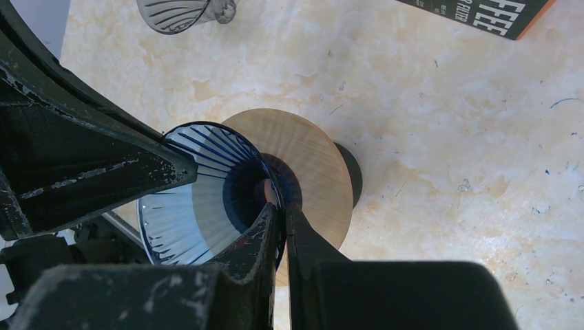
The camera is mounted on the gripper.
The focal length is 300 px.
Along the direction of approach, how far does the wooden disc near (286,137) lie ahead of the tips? 0.055 metres
